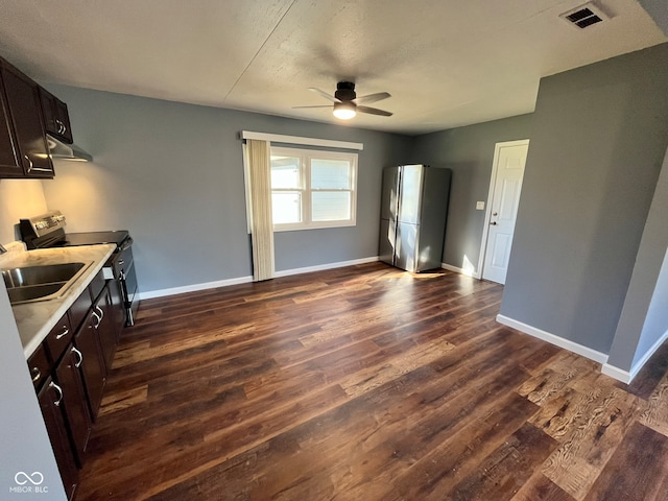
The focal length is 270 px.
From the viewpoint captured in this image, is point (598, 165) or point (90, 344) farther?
point (598, 165)

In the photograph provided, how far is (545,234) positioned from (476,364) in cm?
137

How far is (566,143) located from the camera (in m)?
2.32

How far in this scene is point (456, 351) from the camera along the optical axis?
2488mm

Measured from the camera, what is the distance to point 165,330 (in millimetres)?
2781

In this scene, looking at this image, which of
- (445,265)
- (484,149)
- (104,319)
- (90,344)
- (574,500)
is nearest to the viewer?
(574,500)

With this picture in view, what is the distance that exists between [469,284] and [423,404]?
110 inches

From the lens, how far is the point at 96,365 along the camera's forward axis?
1.75 metres

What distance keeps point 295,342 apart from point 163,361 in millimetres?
1117

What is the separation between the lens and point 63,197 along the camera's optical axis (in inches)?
116

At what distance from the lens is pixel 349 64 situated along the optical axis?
89.1 inches

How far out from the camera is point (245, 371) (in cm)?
221

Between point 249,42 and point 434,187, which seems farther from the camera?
point 434,187

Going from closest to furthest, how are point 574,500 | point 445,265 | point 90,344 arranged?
point 574,500 → point 90,344 → point 445,265

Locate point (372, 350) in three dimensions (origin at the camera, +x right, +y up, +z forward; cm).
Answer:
(35, -91, 250)

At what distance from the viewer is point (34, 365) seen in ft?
3.45

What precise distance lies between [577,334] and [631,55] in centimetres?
221

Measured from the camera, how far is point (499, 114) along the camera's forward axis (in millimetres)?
3705

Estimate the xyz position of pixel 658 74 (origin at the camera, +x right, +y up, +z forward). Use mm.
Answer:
(2236, 1213, 1883)

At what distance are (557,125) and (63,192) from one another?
4.91 m

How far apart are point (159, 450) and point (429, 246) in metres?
4.36

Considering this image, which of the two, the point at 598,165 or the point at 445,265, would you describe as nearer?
the point at 598,165

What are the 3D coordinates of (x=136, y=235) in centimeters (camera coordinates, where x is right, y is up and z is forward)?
(-241, 18, 333)
